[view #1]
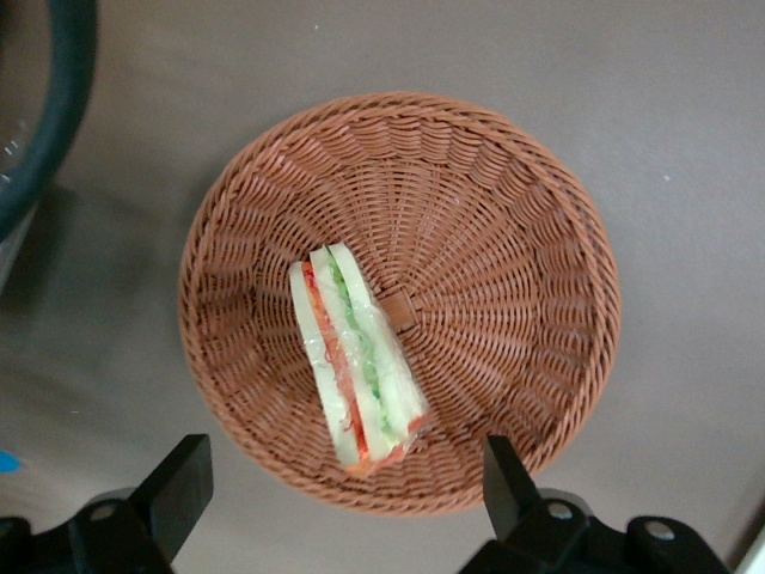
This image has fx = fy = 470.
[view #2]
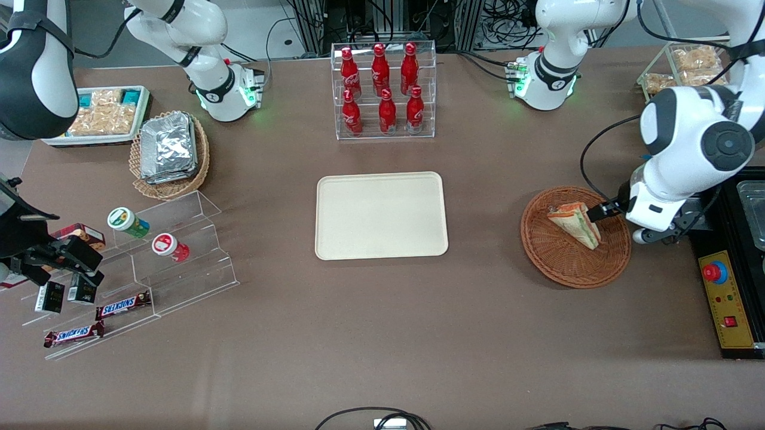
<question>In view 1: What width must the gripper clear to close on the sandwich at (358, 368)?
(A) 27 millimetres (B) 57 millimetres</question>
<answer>B</answer>
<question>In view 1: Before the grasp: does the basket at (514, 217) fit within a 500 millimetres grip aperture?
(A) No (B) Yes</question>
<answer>B</answer>
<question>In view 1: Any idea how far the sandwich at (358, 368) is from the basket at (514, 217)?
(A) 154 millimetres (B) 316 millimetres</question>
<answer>A</answer>
